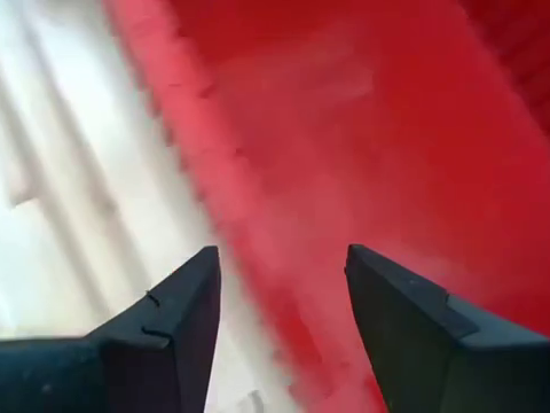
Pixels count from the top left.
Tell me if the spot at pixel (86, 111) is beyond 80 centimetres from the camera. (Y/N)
N
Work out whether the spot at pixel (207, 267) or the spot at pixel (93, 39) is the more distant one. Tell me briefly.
It would be the spot at pixel (93, 39).
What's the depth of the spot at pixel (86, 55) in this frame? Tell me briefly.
Somewhere near 38.2 centimetres.
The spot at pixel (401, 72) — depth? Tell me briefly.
The camera is 36.4 centimetres from the spot at pixel (401, 72).
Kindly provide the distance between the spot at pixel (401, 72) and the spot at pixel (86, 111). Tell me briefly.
Roughly 31.7 centimetres.
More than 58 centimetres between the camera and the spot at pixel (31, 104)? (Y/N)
N
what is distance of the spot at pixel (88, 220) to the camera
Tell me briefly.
Close to 34.8 centimetres.
